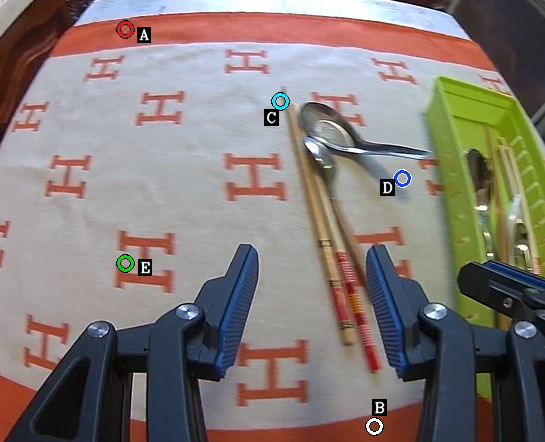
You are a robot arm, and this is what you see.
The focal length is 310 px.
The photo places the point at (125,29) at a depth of 33.0 cm.
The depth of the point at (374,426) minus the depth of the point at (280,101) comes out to -11.1 cm.
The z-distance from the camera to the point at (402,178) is 25.6 cm.
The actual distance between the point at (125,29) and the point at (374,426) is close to 49.9 cm.
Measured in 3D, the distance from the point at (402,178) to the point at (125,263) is 23.8 cm.
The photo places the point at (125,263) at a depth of 21.5 cm.
